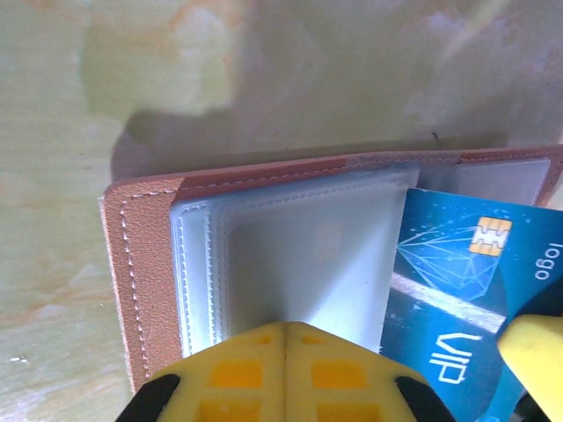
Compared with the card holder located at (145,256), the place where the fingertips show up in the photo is lower.
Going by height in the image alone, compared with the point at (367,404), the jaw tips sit higher.
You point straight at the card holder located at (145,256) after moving 2.9 cm left and 3.0 cm up.
